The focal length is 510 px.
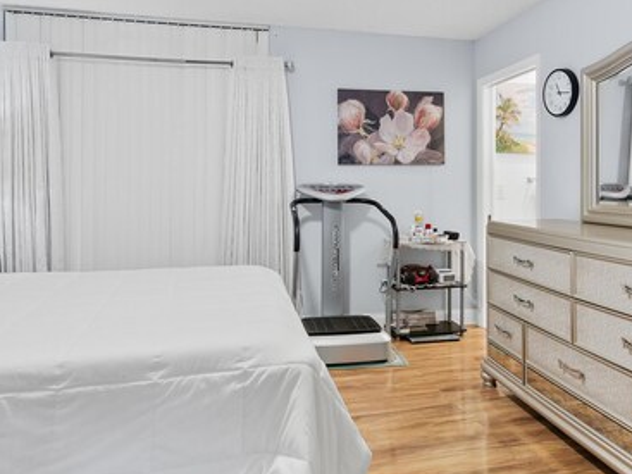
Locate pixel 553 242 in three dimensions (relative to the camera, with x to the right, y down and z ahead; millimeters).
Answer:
(1165, 21, 2415)

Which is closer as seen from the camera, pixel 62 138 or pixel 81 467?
pixel 81 467

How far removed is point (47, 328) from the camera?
1804 millimetres

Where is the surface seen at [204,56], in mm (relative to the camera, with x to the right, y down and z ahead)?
(-878, -1452, 4059)

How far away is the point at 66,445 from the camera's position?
1.50 metres

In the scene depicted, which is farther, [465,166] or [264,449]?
[465,166]

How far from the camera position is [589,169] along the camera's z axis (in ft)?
9.29

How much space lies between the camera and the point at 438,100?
14.5ft

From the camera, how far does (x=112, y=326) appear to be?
1.81 meters

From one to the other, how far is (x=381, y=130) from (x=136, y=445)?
340cm

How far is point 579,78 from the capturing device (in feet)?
10.1

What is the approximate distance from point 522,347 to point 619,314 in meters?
0.79

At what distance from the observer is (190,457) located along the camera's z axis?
1553mm

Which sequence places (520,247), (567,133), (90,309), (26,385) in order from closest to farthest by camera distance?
(26,385)
(90,309)
(520,247)
(567,133)

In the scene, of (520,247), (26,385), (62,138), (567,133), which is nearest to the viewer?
(26,385)

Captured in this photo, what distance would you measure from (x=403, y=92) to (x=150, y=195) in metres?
2.28

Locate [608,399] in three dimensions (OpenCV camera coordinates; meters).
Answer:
(1.22, 0.67, 2.09)

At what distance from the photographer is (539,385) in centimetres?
259

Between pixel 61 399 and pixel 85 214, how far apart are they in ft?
9.29

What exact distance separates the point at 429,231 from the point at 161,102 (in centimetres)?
239

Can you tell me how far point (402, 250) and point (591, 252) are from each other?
237cm

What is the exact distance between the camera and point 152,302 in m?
2.15
